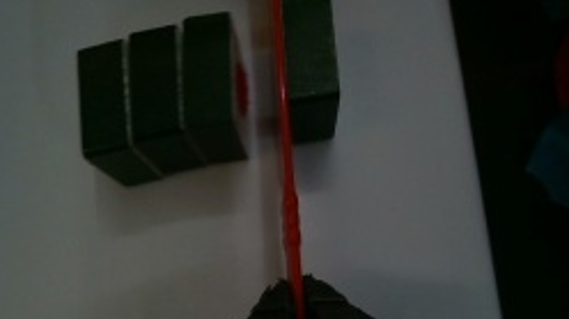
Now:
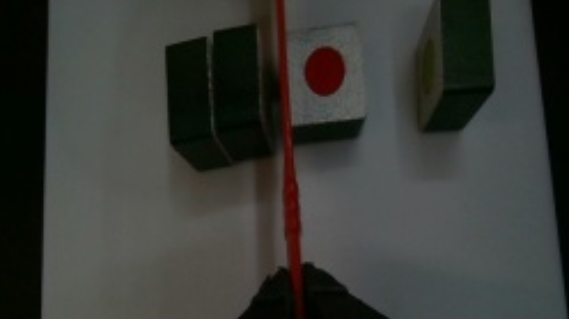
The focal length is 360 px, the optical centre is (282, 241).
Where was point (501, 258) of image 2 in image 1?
[419, 260]
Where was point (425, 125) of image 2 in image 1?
moved
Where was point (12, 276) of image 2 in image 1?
out of view
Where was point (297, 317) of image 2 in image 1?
on the gripper
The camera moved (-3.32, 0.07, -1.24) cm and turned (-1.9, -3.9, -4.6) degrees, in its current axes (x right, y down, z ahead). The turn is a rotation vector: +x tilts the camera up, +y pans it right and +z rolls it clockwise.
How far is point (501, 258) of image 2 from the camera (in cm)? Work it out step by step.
Same point in image 1: (419, 260)
Lens distortion: small
Without the rotation = (419, 260) rotated by (1.9, 3.9, 4.6) degrees = (446, 261)
Shift in x = 446 - 501 = -55 px
Pixels from centre = 446 - 282 = 164 px
Depth = (focal length * move right - pixels from centre * move ahead) / shift = (360 * (-3.32) - 164 * (-1.24)) / (-55) = (-1195.2 - (-203.36)) / (-55) = -991.84 / (-55) = 18.0 cm
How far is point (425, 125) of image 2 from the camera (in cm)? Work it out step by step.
Same point in image 1: it moved, so can't triangulate
Depth by eye ~ 17.5 cm
